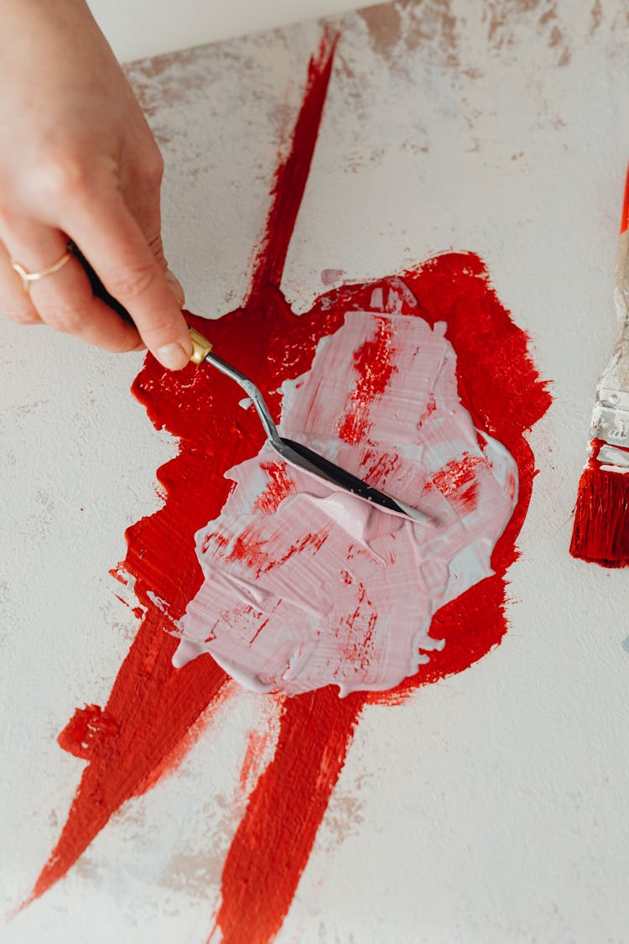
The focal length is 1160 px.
Give an estimate of the distance between the gold ring at (40, 273) and point (262, 305).
Options: 631 millimeters | 208 millimeters | 362 millimeters | 119 millimeters
119 millimeters

Is the camera more than 160 millimeters away from the gold ring at (40, 273)?
Options: No | Yes
Yes

What's the depth to point (122, 467)?
Options: 681 millimeters | 469 millimeters
469 millimeters

